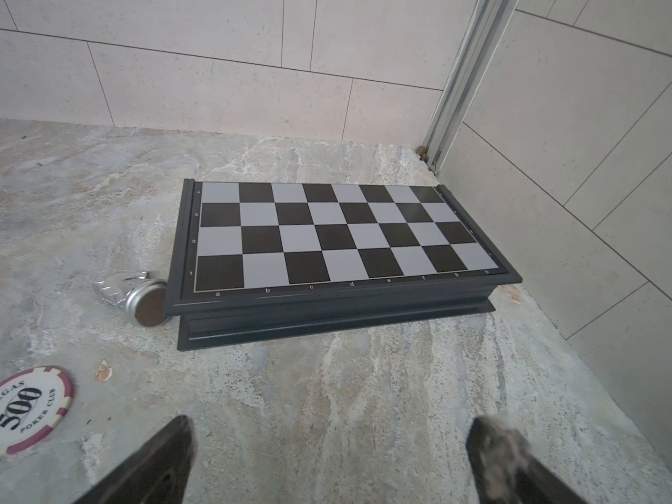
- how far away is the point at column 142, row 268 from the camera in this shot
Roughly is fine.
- 21 centimetres.
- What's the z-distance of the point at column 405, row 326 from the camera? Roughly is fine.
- 22 centimetres.
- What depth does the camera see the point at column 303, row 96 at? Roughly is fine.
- 40 centimetres.
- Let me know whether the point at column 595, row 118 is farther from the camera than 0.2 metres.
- Yes.
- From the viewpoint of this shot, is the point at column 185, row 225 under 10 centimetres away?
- No.
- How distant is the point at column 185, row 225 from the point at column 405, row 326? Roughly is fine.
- 18 centimetres.
